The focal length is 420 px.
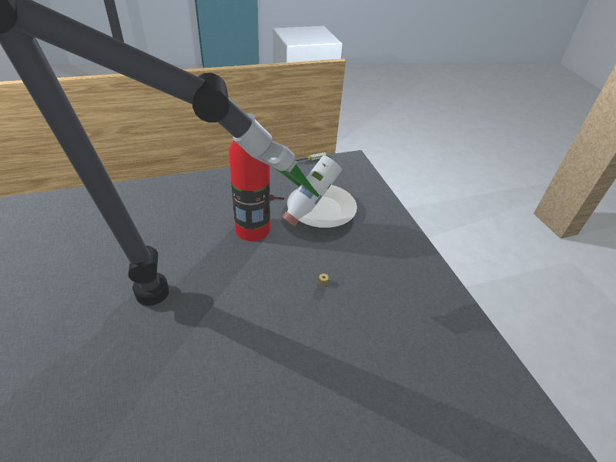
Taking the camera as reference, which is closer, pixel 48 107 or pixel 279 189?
pixel 48 107

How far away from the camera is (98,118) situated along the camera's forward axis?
4.161 feet

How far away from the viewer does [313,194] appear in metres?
0.769

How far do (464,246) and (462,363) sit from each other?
1618mm

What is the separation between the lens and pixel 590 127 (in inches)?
83.63

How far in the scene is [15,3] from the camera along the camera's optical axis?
49.0 centimetres

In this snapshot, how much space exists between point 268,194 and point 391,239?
33.6 centimetres

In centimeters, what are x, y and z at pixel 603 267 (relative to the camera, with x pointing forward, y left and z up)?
(226.0, -159.7, -19.8)

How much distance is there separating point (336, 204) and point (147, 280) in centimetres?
53.9

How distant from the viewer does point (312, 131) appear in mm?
1537

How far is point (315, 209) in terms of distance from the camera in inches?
44.43

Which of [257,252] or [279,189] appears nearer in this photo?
[257,252]

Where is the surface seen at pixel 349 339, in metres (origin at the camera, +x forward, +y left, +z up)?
(0.840, -0.084, -0.217)

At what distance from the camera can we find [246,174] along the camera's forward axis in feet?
2.937

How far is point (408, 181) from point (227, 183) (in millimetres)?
1803

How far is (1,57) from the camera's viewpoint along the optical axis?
77.93 inches

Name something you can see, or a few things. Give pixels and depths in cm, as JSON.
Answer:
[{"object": "bottle", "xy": [319, 185], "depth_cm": 77.2}]

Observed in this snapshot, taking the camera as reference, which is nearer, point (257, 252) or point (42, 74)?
point (42, 74)
